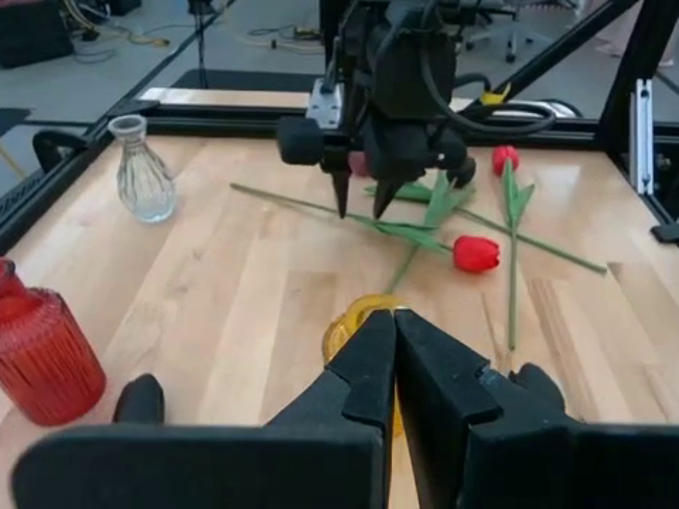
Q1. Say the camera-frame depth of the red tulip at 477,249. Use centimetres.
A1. 45.3

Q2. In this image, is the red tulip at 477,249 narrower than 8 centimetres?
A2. Yes.

